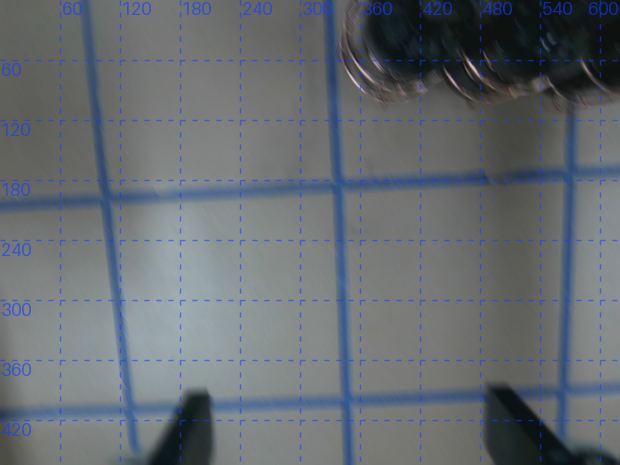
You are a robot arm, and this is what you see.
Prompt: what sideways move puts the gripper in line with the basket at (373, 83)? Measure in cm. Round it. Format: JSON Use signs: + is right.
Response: {"right_cm": 5}

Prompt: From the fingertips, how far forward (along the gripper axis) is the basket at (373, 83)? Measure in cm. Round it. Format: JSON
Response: {"estimate_cm": 30}

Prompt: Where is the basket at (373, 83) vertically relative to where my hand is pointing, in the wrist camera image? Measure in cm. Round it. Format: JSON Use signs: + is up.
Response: {"up_cm": 18}

